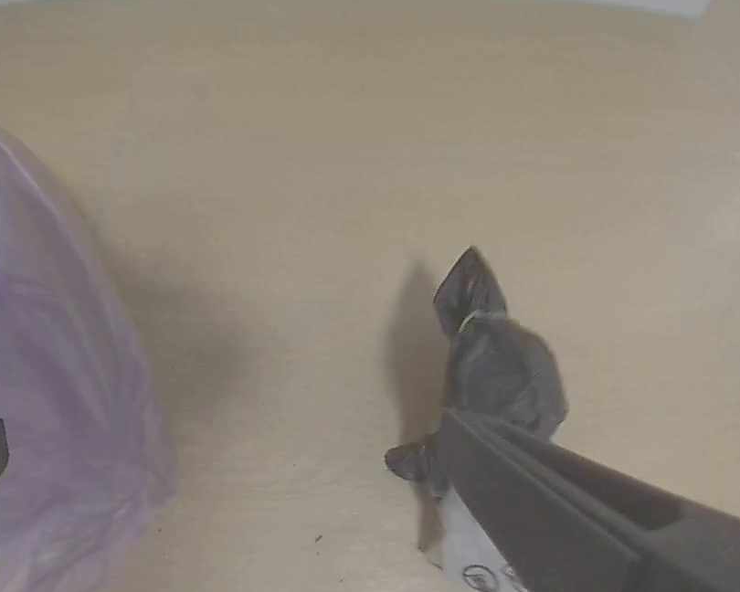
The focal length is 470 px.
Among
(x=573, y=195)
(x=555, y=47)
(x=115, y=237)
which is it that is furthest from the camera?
(x=555, y=47)

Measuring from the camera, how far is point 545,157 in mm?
459

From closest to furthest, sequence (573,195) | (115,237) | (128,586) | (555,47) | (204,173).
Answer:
(128,586) < (115,237) < (204,173) < (573,195) < (555,47)

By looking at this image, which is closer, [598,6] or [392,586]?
[392,586]

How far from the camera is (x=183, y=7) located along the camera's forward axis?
47.4cm

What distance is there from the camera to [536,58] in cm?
51.6

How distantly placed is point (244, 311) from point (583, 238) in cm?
30.1

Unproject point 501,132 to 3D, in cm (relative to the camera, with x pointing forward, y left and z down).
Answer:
(46.2, -13.5, -15.3)

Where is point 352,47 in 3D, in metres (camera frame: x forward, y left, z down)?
(0.479, 0.008, -0.266)

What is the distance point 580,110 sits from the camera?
495mm

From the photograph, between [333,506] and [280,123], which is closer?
[333,506]

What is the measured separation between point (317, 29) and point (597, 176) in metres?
0.34

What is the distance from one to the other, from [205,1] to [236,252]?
1.160 feet

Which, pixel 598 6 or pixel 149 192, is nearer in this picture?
pixel 149 192

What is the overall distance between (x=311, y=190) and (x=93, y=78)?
281 millimetres

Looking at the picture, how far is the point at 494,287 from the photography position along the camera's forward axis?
312 mm

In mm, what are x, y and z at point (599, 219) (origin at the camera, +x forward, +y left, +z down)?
(443, -216, -62)

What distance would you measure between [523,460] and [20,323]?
123 millimetres

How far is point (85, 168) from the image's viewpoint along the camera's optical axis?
37.4 centimetres

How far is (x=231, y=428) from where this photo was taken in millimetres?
325

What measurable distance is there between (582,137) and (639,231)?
11.1 cm

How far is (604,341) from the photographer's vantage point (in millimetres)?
398

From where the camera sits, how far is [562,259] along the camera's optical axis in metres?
0.42
